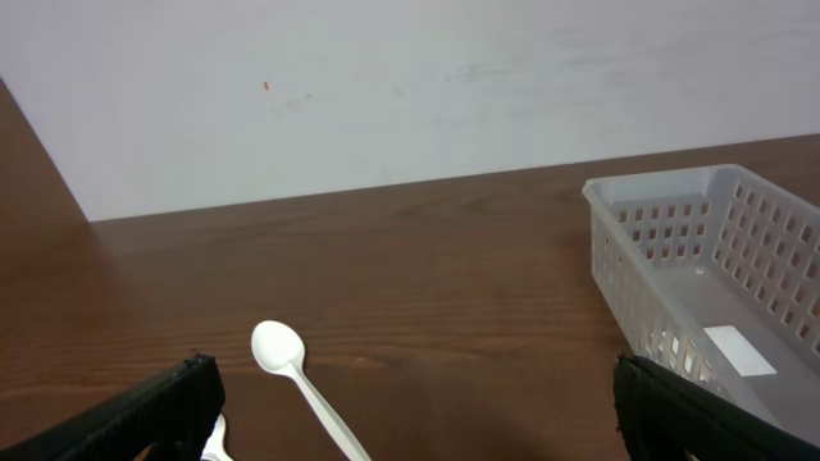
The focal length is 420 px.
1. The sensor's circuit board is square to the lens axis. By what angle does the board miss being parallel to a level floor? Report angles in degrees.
61
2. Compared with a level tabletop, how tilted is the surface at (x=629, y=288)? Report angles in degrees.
82
